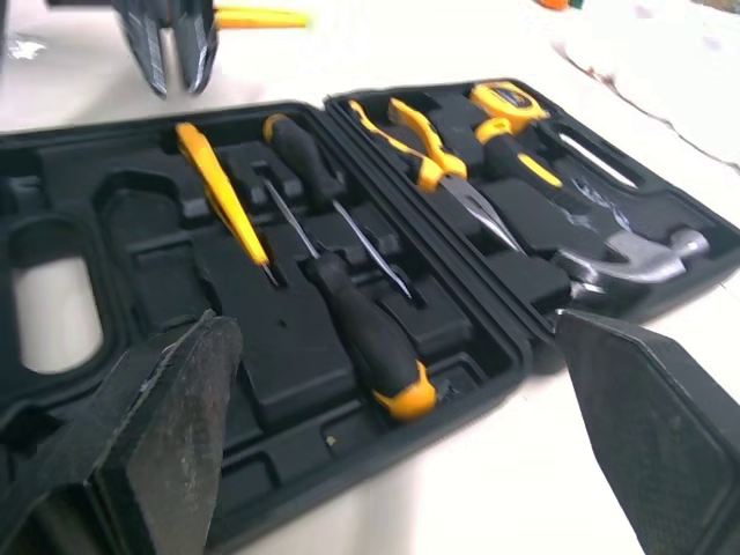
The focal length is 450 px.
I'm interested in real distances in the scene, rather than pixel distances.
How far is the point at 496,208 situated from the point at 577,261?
2.14 inches

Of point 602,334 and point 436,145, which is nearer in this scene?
point 602,334

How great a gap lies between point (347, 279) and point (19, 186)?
6.95 inches

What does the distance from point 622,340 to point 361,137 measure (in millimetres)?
233

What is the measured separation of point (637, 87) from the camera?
45.8cm

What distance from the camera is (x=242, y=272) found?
0.202m

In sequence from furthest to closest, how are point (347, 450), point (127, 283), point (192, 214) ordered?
point (192, 214)
point (127, 283)
point (347, 450)

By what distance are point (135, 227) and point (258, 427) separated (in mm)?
127

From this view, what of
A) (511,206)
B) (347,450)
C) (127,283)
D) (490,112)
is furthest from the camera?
(490,112)

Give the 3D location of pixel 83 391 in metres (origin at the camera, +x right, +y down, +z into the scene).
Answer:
(-0.095, 0.037, 0.149)

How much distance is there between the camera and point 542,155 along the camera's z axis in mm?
317

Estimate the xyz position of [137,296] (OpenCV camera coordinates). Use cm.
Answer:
(-10.1, 0.8, 19.5)

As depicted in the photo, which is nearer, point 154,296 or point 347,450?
point 347,450

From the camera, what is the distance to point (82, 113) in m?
0.298

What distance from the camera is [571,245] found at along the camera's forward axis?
0.798 feet

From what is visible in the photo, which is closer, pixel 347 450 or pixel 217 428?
pixel 217 428

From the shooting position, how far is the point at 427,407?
16.9cm

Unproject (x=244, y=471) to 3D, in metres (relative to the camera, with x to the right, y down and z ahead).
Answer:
(-0.043, 0.066, 0.155)

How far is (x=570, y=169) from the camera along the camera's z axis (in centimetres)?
29.7

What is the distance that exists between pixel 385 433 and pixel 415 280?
0.075 m

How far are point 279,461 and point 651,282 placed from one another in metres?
0.201

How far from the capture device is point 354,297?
0.646ft

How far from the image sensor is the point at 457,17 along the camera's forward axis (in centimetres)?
56.7
